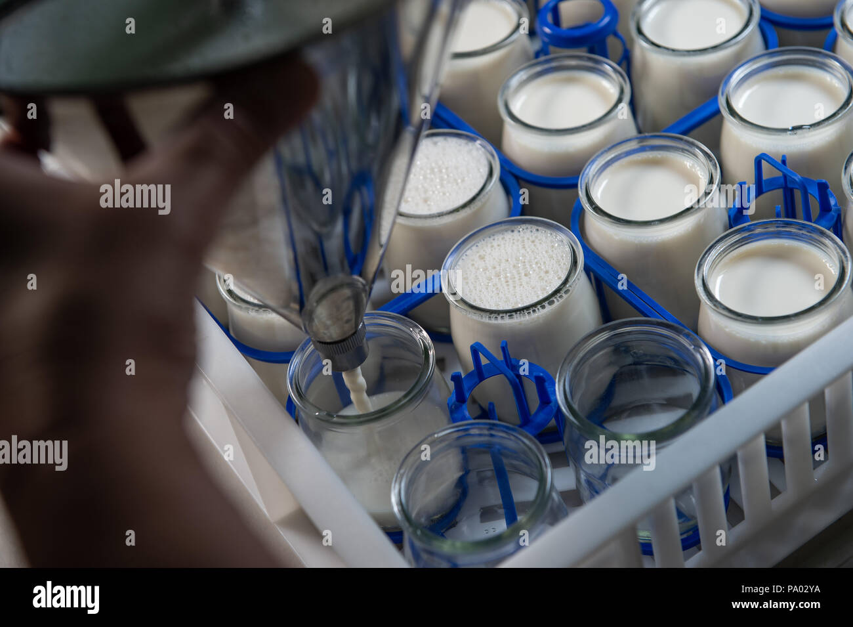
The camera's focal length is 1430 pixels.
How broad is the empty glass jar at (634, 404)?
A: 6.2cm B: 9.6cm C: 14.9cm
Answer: A
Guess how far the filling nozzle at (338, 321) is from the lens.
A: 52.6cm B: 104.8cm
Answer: A
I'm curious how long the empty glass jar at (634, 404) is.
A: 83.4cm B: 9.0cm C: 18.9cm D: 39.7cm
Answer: B
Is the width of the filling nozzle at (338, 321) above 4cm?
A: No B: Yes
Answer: A
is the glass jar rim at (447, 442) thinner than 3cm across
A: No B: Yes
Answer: A
